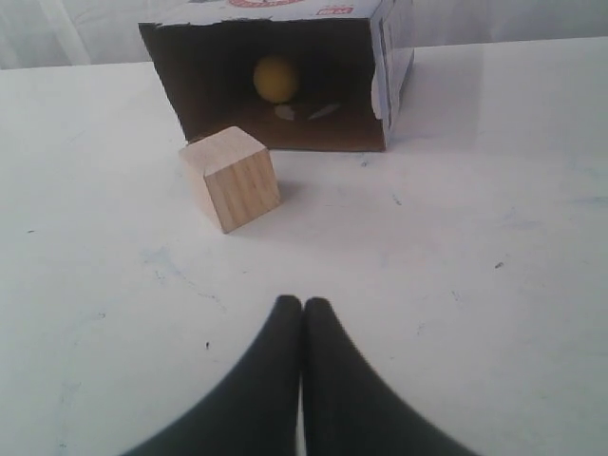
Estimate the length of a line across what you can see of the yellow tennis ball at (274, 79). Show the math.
Actual span ~ 5.1 cm
Edge pixels: (254, 79), (298, 79)
Apparent span = 298 - 254 = 44 px
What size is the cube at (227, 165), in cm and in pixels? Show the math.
Actual span ~ 8.3 cm
Edge pixels: (214, 134), (250, 219)
Apparent span = sqrt((250 - 214)**2 + (219 - 134)**2) = 92 px
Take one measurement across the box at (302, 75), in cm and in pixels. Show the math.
Actual span ~ 27.3 cm
Edge pixels: (159, 75), (407, 75)
Apparent span = 407 - 159 = 248 px
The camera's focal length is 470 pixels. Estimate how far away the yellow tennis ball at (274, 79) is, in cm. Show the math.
Distance from the camera = focal length * actual span / apparent span = 470 * 5.1 / 44 = 54.5 cm
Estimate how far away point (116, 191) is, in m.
0.492
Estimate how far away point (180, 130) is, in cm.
58.2
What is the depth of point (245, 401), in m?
0.072
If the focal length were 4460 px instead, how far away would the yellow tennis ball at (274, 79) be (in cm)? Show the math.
Distance from the camera = focal length * actual span / apparent span = 4460 * 5.1 / 44 = 517.0 cm
